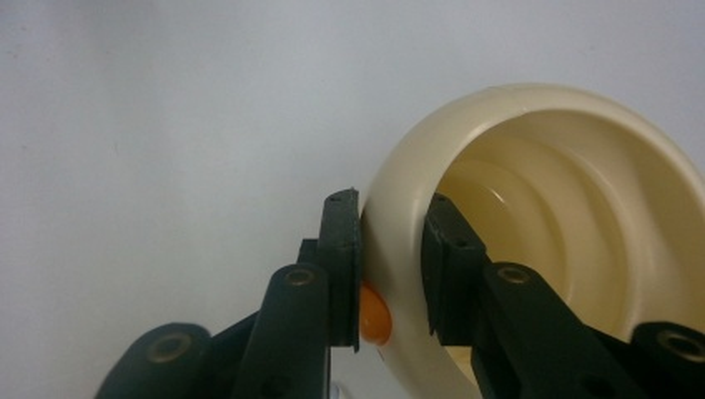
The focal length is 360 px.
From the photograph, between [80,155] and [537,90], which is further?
[80,155]

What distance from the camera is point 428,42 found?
20.6 centimetres

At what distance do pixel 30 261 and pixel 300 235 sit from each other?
12.6 centimetres

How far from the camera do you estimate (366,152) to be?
19.2cm

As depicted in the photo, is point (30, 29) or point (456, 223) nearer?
point (456, 223)

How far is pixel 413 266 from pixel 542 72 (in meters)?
0.181

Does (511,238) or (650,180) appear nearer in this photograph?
(650,180)

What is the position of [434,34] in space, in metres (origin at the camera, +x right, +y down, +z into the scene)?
(0.048, -0.095, 0.208)

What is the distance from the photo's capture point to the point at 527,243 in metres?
0.171

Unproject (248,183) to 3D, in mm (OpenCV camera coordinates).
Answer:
(-52, -8, 183)

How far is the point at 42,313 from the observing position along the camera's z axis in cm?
16.5

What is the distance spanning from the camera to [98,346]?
0.542 feet

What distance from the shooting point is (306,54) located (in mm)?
198

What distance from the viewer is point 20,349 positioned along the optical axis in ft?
0.532

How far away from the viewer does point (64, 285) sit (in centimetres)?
16.8

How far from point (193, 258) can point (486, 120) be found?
0.147m

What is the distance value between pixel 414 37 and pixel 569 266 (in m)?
0.145

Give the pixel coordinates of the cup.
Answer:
[564,192]
